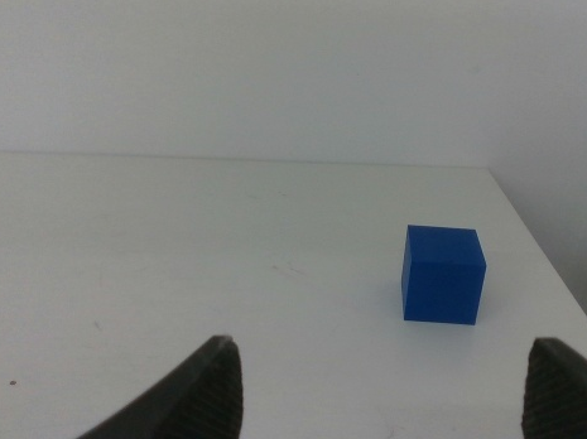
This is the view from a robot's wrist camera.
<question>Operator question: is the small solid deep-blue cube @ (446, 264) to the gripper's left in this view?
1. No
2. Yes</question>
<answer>1</answer>
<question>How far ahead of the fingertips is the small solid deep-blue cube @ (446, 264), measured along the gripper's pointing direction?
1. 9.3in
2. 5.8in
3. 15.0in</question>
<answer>1</answer>
